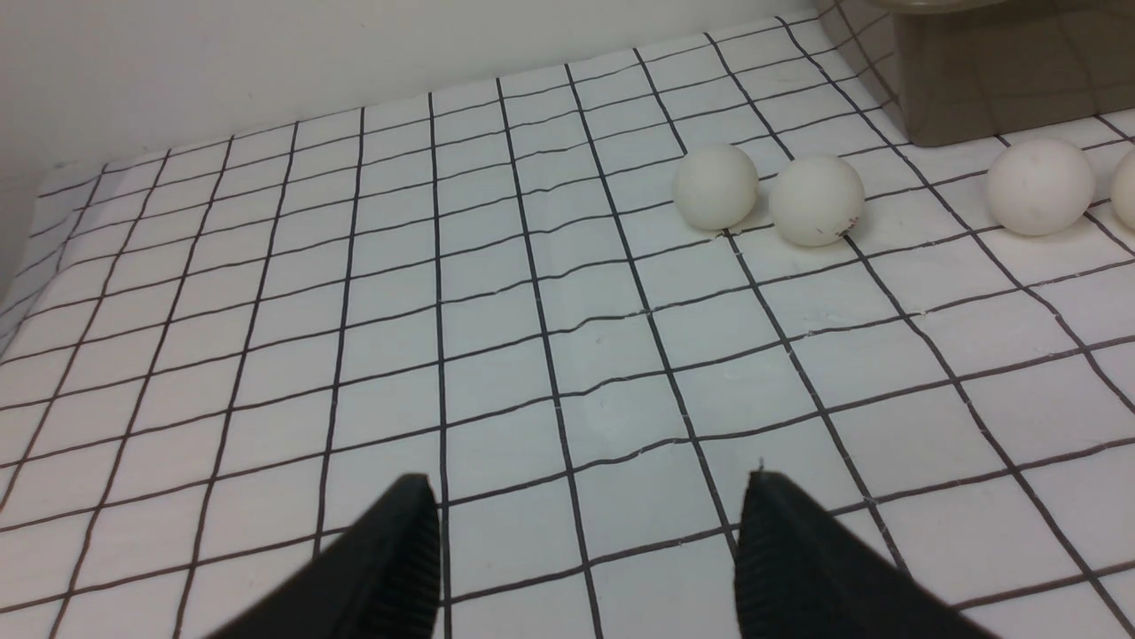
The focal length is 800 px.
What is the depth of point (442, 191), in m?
0.469
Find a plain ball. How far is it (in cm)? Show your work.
Pixel: (715, 176)
Opposite edges: (672, 187), (757, 187)
Apparent size = 757 - 672 = 85 px
Actual size ~ 4.0 cm
Distance = focal length * actual size / apparent size = 800 * 4.0 / 85 = 37.6 cm
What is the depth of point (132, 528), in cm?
31.8
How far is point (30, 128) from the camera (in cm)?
56.0
